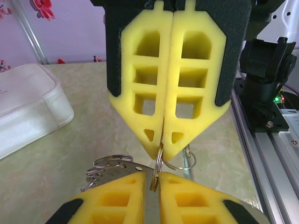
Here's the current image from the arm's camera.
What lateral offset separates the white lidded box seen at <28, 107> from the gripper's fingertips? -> 251 millimetres left.
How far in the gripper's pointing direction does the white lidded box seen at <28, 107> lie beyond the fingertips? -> 251 millimetres.
